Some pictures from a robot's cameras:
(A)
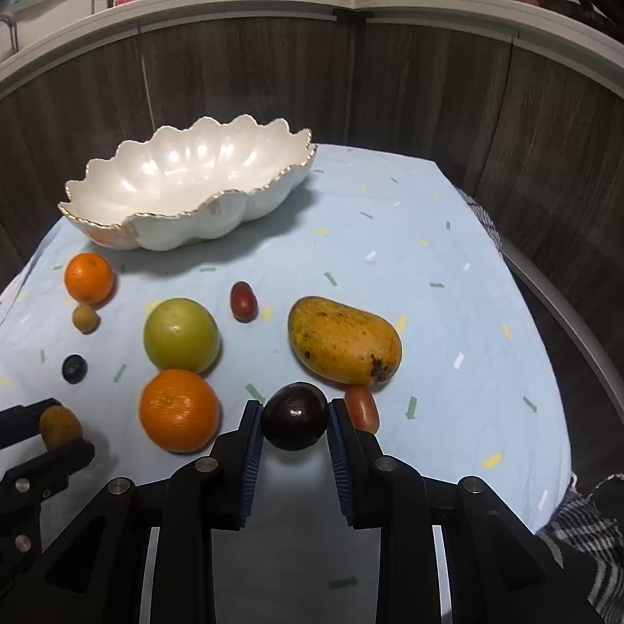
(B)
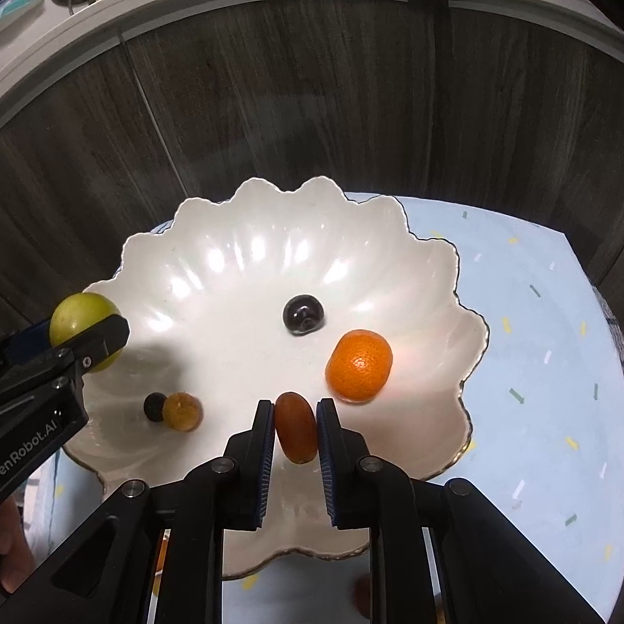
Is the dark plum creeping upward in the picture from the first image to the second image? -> yes
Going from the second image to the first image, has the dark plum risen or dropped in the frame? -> dropped
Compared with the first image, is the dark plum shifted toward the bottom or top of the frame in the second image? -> top
